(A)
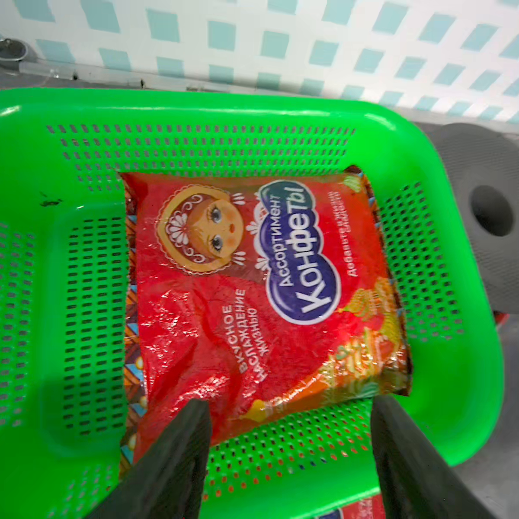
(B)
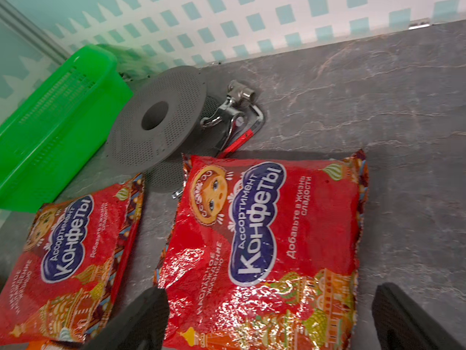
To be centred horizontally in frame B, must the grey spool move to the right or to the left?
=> right
